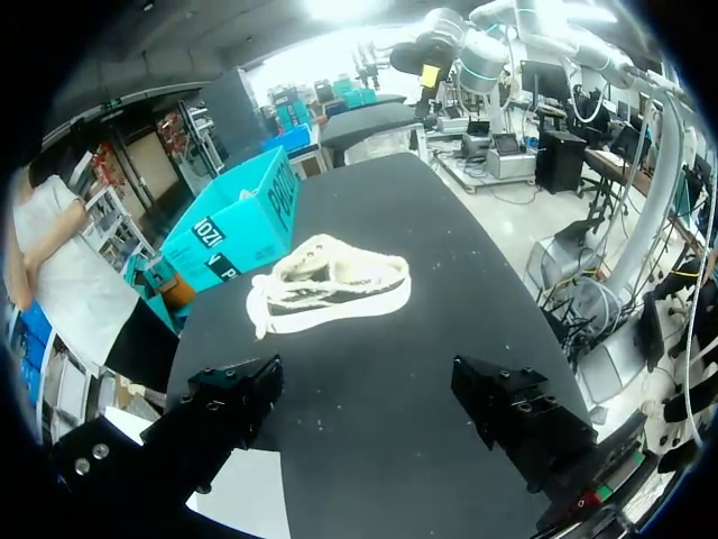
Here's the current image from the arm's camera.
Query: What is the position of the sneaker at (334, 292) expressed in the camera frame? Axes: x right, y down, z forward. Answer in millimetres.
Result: -43, 17, 291
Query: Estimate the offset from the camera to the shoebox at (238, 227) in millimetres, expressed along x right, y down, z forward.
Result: -254, -99, 399
